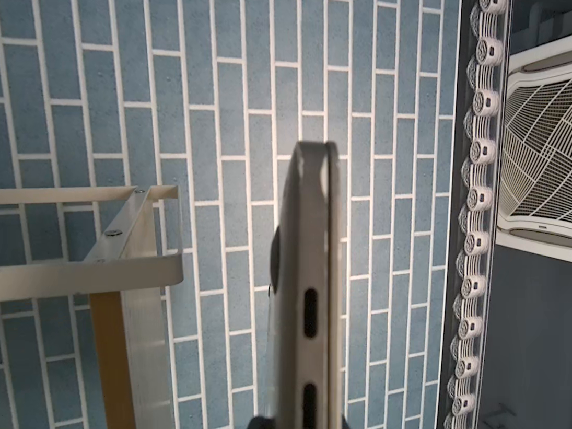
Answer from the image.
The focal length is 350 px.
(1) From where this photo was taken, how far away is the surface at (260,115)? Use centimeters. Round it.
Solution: 49 cm
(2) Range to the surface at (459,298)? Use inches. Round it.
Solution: 25 in
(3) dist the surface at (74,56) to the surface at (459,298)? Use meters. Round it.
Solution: 0.70 m
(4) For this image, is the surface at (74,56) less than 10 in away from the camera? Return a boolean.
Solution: False
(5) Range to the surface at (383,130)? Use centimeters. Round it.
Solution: 55 cm
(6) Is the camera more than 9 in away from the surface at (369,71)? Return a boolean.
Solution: True
